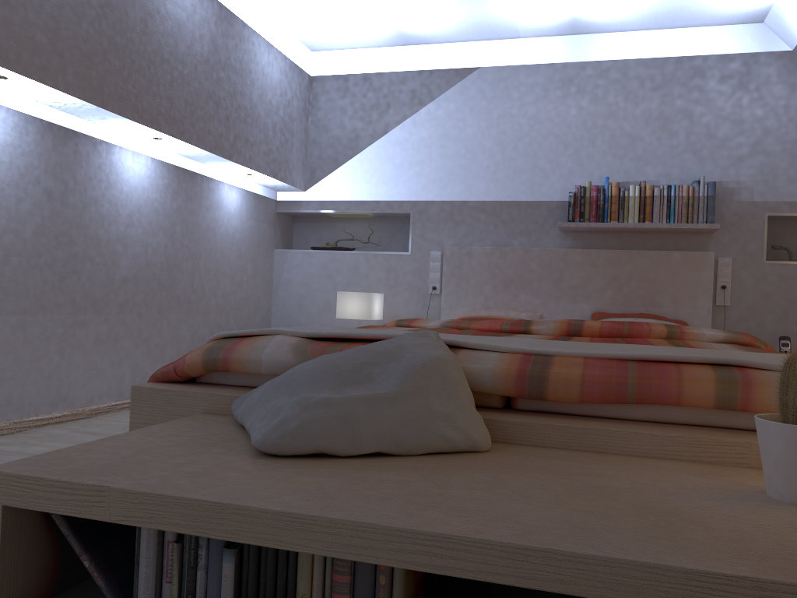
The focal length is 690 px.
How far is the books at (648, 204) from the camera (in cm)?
420.0
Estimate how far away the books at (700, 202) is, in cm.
411.9
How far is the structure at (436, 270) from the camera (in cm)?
467.5
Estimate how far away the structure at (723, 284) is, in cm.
417.1
